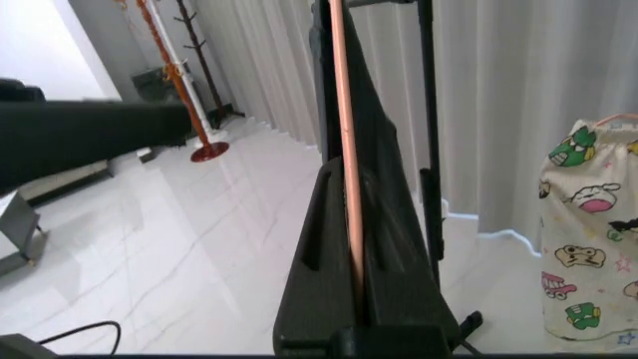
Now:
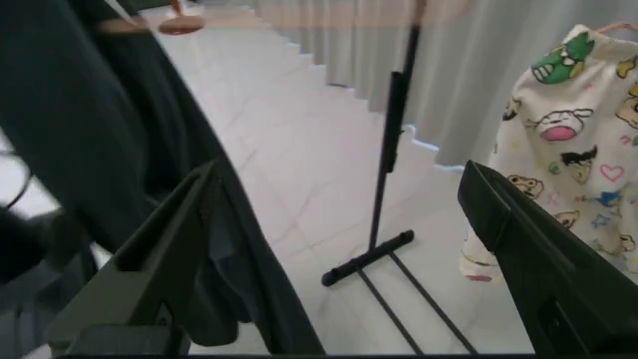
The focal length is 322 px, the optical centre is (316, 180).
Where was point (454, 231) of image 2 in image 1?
[524, 304]
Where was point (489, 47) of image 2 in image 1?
[498, 116]
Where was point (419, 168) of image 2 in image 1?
[464, 240]
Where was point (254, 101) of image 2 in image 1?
[286, 206]
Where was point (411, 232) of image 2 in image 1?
[478, 314]
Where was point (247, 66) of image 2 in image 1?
[273, 175]
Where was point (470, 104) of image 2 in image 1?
[496, 169]
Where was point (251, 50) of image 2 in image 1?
[274, 160]
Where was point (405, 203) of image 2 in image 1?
[462, 282]
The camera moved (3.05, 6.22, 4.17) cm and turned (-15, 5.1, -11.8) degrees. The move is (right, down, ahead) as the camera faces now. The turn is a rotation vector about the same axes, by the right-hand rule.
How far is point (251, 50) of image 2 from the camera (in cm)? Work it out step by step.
Same point in image 1: (274, 160)
Lens distortion: small
With the camera's turn undone = (274, 160) rotated by (15, -5.1, 11.8) degrees = (256, 59)
Shift in y = 59 - 50 = 9 px, too small to triangulate
Depth by eye ≈ 246.0 cm
